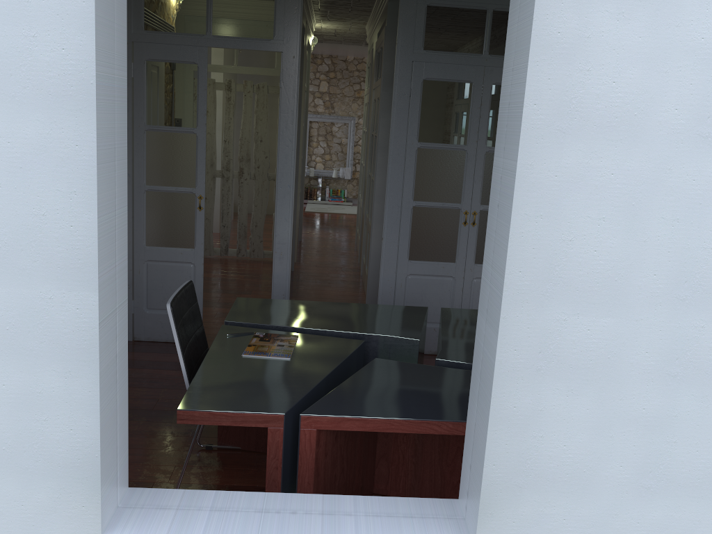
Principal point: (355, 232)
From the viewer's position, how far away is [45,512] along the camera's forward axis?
1750 millimetres

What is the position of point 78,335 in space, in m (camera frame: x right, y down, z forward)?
(-0.75, 0.28, 1.66)

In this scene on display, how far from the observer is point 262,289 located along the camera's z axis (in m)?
6.23

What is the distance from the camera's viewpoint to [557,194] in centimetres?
164

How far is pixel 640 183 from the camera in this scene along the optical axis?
1639 mm

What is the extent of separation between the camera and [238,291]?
20.0 ft

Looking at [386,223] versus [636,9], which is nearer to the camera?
[636,9]

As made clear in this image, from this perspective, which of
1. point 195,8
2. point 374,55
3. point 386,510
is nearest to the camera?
point 386,510

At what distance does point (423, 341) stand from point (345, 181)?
31.2 feet

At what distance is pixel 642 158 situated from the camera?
163 centimetres

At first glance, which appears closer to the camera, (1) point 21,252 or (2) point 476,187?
(1) point 21,252

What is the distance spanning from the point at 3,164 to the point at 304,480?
153 centimetres

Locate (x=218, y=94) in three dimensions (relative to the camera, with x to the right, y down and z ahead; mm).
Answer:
(-1924, -1929, 8627)

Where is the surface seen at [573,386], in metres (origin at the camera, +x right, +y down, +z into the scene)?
(0.62, 0.44, 1.74)

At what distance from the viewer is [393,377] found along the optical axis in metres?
2.67

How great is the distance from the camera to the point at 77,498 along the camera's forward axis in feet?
5.73

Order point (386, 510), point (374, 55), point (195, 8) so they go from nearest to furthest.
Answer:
point (386, 510) < point (195, 8) < point (374, 55)

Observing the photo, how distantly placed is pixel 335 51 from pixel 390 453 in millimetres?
9868

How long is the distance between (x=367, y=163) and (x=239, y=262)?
191 centimetres

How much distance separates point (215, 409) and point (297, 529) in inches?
30.3

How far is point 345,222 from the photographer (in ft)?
34.9

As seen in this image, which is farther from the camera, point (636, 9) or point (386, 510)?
point (386, 510)

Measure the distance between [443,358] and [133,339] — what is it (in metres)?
2.74
